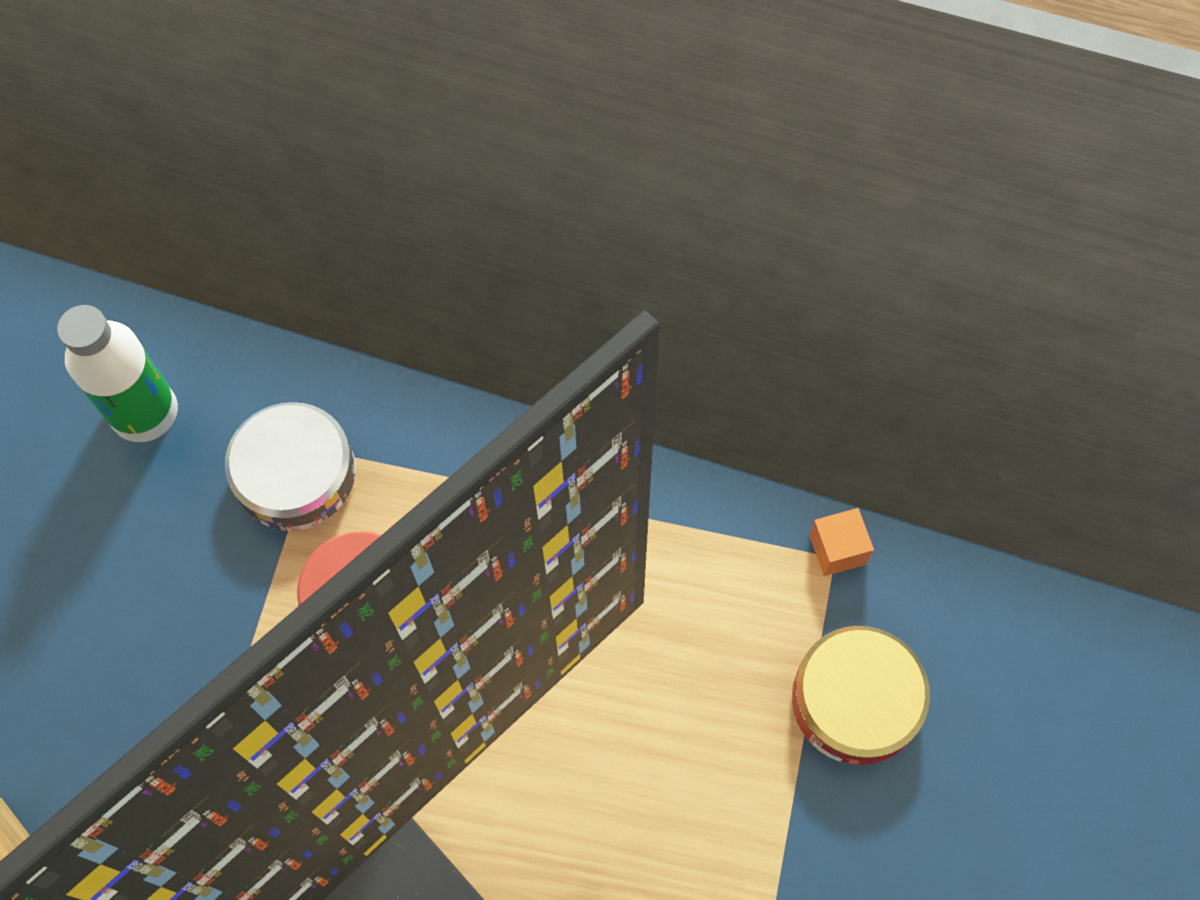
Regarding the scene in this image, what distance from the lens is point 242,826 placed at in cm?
60.2

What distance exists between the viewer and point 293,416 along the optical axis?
3.307ft

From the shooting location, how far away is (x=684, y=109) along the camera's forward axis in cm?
109.1

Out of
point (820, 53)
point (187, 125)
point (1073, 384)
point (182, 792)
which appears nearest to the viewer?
point (182, 792)

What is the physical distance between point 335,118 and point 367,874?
26.12 inches

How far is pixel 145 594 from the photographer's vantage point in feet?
3.271

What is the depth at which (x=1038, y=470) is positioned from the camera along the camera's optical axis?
56.23 inches

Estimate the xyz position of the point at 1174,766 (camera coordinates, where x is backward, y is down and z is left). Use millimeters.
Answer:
(-945, 204, -371)

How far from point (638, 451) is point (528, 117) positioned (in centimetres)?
60.1

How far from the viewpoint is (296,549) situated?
1.008m

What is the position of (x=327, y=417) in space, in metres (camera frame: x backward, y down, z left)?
(-1.008, -0.022, 0.188)

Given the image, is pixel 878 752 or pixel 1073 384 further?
pixel 1073 384

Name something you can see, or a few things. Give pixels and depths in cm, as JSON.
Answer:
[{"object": "bottle", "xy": [116, 374], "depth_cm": 95.3}, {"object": "cube", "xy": [841, 542], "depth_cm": 97.3}]

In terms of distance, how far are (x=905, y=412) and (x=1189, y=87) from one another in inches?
21.67

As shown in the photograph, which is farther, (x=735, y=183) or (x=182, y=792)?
(x=735, y=183)

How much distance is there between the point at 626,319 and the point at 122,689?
2.102ft

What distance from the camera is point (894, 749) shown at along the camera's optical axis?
3.014ft

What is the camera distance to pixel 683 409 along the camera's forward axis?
62.11 inches
